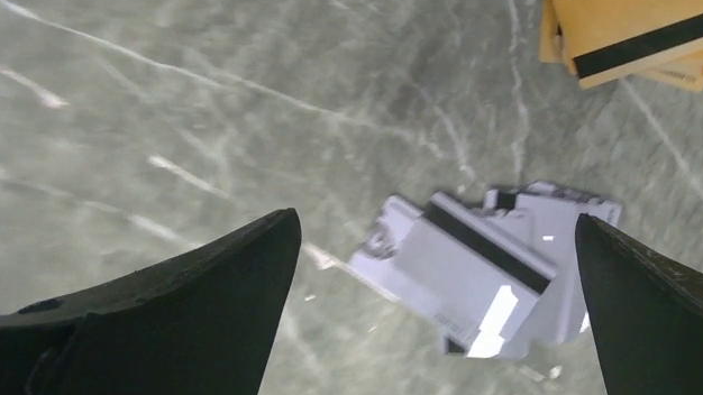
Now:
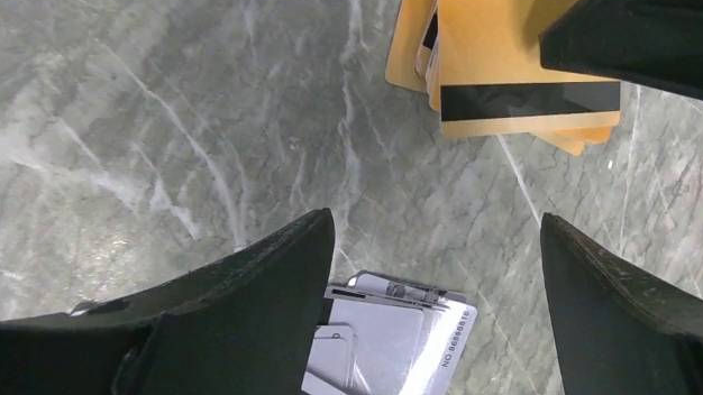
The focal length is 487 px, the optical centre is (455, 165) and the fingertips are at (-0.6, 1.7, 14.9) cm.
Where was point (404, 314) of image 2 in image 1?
[566, 206]
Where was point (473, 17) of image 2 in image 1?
[583, 7]
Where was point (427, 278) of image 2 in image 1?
[582, 186]
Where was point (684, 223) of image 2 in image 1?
out of view
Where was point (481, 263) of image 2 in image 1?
[623, 176]
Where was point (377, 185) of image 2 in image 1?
[540, 125]
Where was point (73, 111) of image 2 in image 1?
[384, 98]
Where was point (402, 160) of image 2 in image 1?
[555, 108]
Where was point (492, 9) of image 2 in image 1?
[592, 0]
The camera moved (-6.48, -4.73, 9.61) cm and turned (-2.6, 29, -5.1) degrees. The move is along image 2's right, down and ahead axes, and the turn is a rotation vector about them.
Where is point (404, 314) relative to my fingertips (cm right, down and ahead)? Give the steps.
Same point in image 1: (566, 206)
Lens distortion: small
Corrected for the turn = (566, 206) rotated by (2.6, -29, 5.1) degrees = (311, 182)
Parallax in y = 182 - 314 = -132 px
Pixels from centre = 182 - 165 = 17 px
Depth = (focal length * move down - pixels from centre * move ahead) / parallax = (487 * (-4.73) - 17 * 9.61) / (-132) = (-2303.51 - 163.37) / (-132) = -2466.88 / (-132) = 18.7 cm
Right of the camera = (x - centre x) * depth / focal length = (404 - 455) * 18.7 / 487 = -2.0 cm
Down from the camera = (y - centre y) * depth / focal length = (314 - 165) * 18.7 / 487 = 5.7 cm
Offset = (right, down, depth) - fingertips = (-2.0, 5.7, 18.7) - (-0.6, 1.7, 14.9) = (-1.4, 4.0, 3.8) cm
Would closing now pinch that exact spot? no
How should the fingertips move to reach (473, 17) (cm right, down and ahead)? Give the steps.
Same point in image 1: (583, 7)
Lens distortion: small
Corrected for the turn = (583, 7) rotated by (2.6, -29, 5.1) degrees = (346, -16)
Parallax in x = 346 - 473 = -127 px
Pixels from centre = 346 - 455 = -109 px
Depth = (focal length * move right - pixels from centre * move ahead) / parallax = (487 * (-6.48) - (-109) * 9.61) / (-127) = (-3155.76 - (-1047.49)) / (-127) = -2108.27 / (-127) = 16.6 cm
Right of the camera = (x - centre x) * depth / focal length = (473 - 455) * 16.6 / 487 = 0.6 cm
Down from the camera = (y - centre y) * depth / focal length = (17 - 165) * 16.6 / 487 = -5.0 cm
Offset = (right, down, depth) - fingertips = (0.6, -5.0, 16.6) - (-0.6, 1.7, 14.9) = (1.2, -6.7, 1.7) cm
Would closing now pinch that exact spot? no
